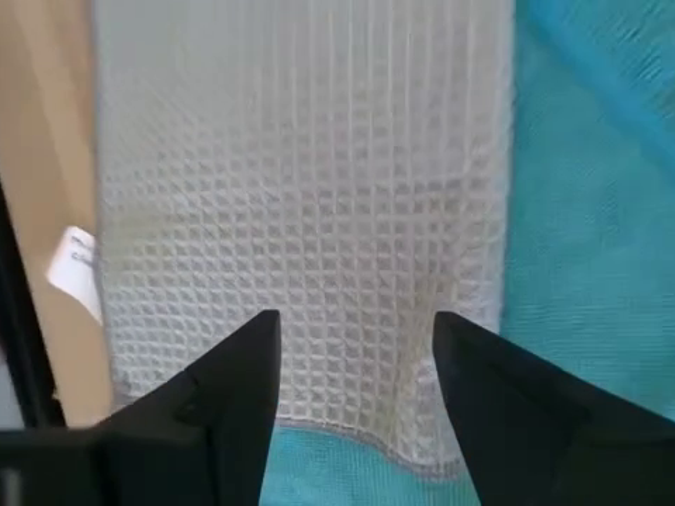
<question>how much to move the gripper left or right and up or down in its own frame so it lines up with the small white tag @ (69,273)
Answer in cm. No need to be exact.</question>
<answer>14 centimetres to the left / 4 centimetres down</answer>
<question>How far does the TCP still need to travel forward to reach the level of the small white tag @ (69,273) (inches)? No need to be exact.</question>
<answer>5 inches</answer>
